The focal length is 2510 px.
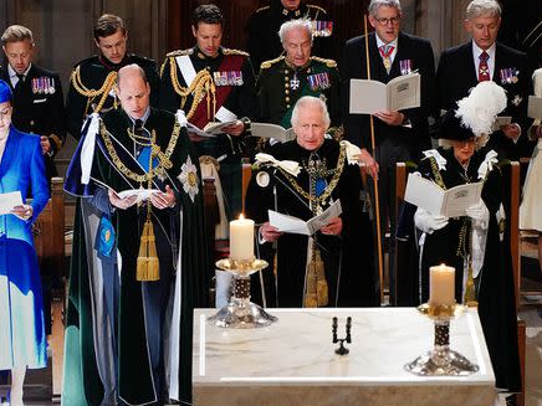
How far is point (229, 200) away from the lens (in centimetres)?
1418

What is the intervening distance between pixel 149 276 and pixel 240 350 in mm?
3507

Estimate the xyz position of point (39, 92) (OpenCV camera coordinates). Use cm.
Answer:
(-136, -65, 1477)

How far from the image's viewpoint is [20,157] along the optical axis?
11.9 m

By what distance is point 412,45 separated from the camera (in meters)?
14.3

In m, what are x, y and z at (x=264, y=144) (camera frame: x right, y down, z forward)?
(-0.04, -0.32, 13.58)

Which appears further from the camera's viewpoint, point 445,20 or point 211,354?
point 445,20

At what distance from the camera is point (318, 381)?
308 inches

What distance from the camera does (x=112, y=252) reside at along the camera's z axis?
11997 mm

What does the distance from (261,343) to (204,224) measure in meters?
3.78

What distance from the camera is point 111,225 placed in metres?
12.0

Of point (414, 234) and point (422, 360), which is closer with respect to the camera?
point (422, 360)

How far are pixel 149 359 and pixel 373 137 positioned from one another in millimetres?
2503

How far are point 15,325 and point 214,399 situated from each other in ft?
14.6

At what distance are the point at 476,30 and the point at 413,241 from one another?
7.87 feet

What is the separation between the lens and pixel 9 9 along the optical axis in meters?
19.1

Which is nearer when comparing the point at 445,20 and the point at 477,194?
the point at 477,194

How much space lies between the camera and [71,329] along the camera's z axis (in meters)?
12.2

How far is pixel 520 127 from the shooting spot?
14.7m

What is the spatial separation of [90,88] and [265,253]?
2522 millimetres

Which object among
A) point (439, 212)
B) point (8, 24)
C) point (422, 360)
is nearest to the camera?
point (422, 360)

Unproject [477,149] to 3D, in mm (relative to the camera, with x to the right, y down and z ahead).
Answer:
(998, -258, 12118)

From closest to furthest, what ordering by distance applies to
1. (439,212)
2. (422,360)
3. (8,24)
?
1. (422,360)
2. (439,212)
3. (8,24)
